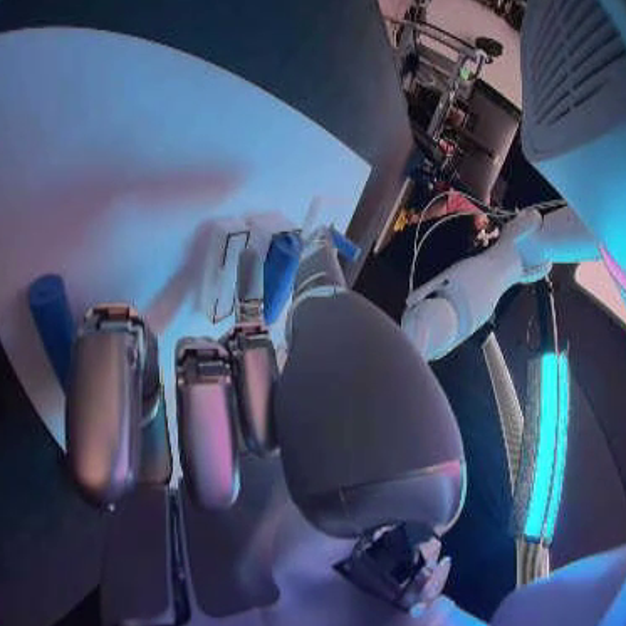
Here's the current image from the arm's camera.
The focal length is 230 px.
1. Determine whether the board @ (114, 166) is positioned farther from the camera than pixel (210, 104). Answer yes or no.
No
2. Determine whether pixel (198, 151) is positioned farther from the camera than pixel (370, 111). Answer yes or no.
No
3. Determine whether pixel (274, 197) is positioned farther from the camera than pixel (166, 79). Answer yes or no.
Yes
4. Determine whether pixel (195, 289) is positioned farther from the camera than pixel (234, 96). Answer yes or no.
Yes
